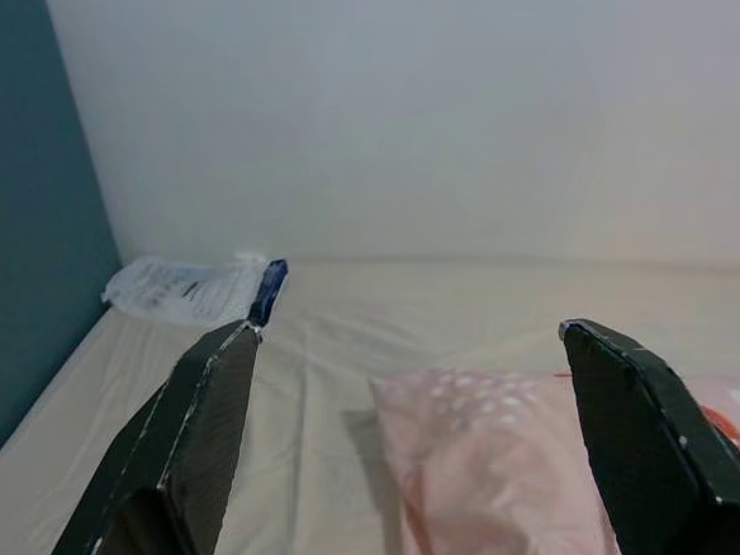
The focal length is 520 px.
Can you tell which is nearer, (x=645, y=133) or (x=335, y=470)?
(x=335, y=470)

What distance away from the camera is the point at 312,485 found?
599 mm

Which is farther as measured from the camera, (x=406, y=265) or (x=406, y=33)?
(x=406, y=265)

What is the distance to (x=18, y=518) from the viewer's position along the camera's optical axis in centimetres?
58.3

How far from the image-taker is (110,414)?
0.710 meters

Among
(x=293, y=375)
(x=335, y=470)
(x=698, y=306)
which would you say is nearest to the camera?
(x=335, y=470)

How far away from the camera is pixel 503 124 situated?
0.872 metres

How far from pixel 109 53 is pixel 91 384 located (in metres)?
0.515

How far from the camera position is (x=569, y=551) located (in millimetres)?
372

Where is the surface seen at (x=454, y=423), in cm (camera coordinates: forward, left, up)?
(50.7, -8.3, -14.4)

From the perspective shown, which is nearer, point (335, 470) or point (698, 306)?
point (335, 470)

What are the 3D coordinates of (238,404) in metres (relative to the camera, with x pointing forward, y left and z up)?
(0.098, 0.025, -0.024)

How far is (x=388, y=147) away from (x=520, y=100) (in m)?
0.230

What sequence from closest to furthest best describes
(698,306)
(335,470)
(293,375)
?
(335,470) → (293,375) → (698,306)

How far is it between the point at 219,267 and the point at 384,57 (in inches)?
19.11

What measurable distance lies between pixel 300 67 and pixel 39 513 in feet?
2.304

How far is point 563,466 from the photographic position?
16.85 inches

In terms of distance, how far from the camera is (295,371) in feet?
2.524

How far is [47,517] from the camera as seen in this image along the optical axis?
0.585 meters

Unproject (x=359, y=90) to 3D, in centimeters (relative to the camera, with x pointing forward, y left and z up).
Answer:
(84.6, 1.7, 30.4)

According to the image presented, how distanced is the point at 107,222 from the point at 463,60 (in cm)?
68.1

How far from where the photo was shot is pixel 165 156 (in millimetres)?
904

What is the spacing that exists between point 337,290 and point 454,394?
43.0 centimetres
